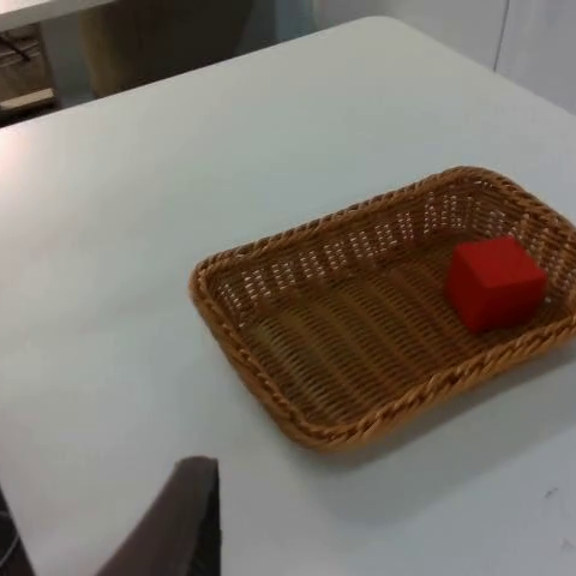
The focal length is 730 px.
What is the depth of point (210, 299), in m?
0.525
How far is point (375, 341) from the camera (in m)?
0.562
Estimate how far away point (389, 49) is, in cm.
93.7
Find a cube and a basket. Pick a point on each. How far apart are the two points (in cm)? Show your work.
Cube: at (493, 282), depth ≈ 52.8 cm
Basket: at (205, 300), depth ≈ 52.4 cm
Difference in the image plane ≈ 20.7 cm
Depth difference = 52.8 − 52.4 = 0.4 cm
Distance = √(difference in the image plane² + depth difference²) = √(20.7² + 0.4²) = 20.7 cm
